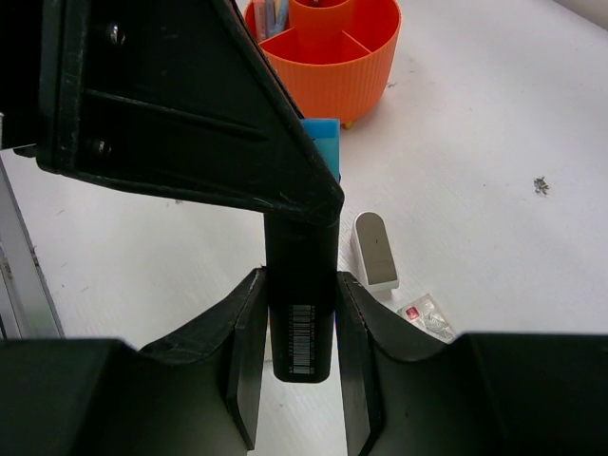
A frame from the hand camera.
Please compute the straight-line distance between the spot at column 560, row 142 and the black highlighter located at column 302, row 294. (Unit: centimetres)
Roughly 38.5 centimetres.
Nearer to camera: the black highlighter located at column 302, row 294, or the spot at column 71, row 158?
Going with the spot at column 71, row 158.
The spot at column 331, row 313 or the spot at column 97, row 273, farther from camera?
The spot at column 97, row 273 sits farther back.
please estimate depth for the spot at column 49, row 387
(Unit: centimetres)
Somewhere near 3.1 centimetres.
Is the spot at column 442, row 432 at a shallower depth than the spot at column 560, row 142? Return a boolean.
true
